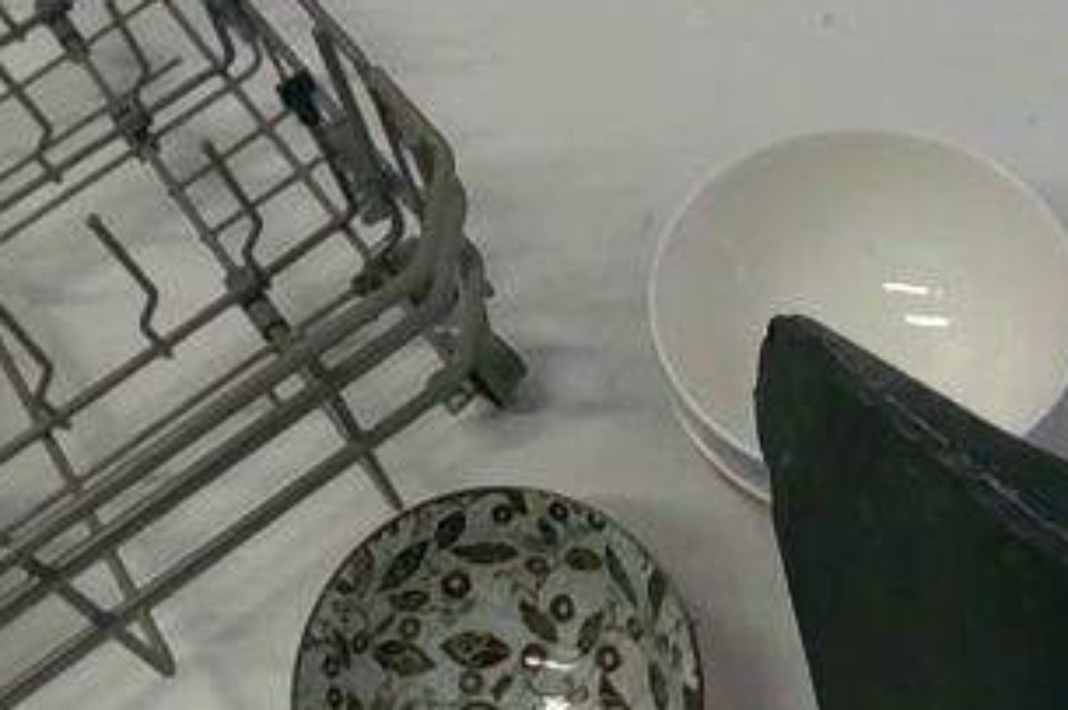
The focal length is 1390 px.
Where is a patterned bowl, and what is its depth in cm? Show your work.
Location: (498, 680)
Opposite edges: (292, 701), (702, 701)
Span in the image = 702 - 292 = 410 px
True span ≈ 11.5 cm
Depth = focal length * true span / span in the image = 1390 * 11.5 / 410 = 39.0 cm
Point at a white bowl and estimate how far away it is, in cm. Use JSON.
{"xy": [905, 243], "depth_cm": 42.1}
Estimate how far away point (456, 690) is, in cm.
43.0
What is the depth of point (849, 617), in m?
0.117
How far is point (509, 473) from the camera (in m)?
0.478
